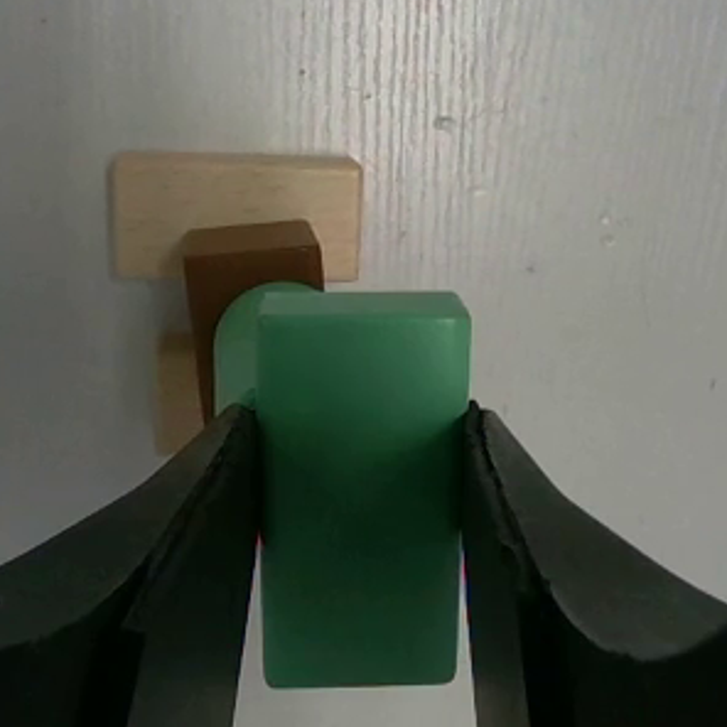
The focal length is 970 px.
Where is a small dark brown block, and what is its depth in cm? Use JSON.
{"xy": [237, 259], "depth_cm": 20.5}
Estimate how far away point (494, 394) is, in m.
0.275
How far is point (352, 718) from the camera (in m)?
0.297
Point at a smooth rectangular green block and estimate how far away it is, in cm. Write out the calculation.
Location: (362, 372)
Endpoints: (363, 293), (363, 684)
Span in pixels = 684 − 293 = 391 px
Physical span ≈ 5.9 cm
Depth = focal length × physical span / span in pixels = 970 × 5.9 / 391 = 14.6 cm
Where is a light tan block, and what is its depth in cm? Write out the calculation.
Location: (165, 192)
Endpoints: (113, 214), (359, 217)
Span in pixels = √((359 − 113)² + (217 − 214)²) = 246 px
Physical span ≈ 5.9 cm
Depth = focal length × physical span / span in pixels = 970 × 5.9 / 246 = 23.3 cm
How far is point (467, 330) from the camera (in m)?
0.137
